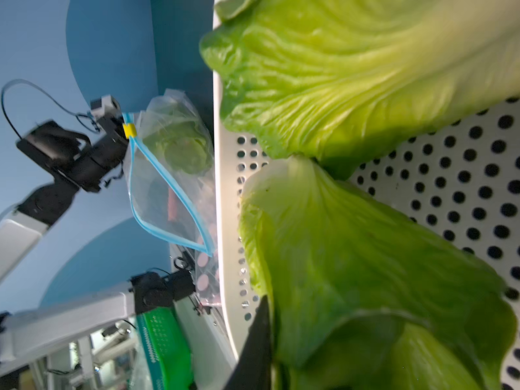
Input: Q: fingertip offset to the cabbage at pixel (x=344, y=76) in gripper frame? (Unit: cm) A rough figure will do. Tell me briefly.
Output: 2 cm to the right, 9 cm up and 1 cm forward, gripper frame.
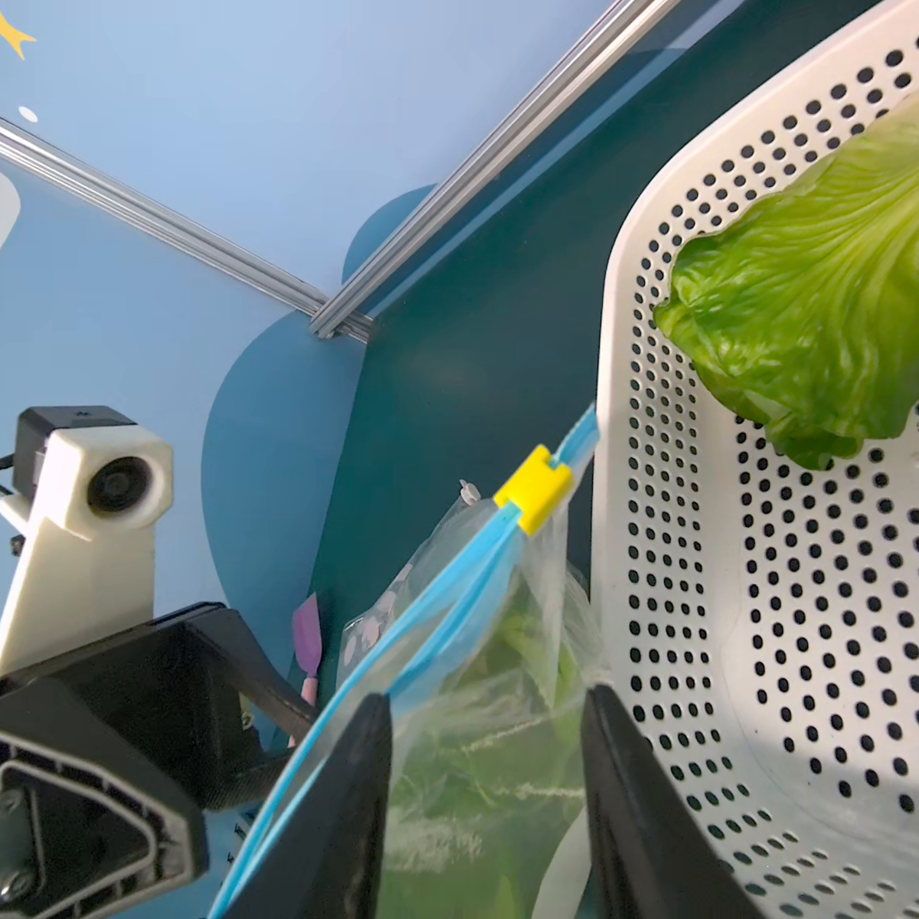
Input: Q: fingertip offset to the cabbage at pixel (x=819, y=311) in gripper frame? (Unit: cm) A rough figure will do. Tell me briefly.
Output: 13 cm to the right, 4 cm up and 14 cm forward, gripper frame.
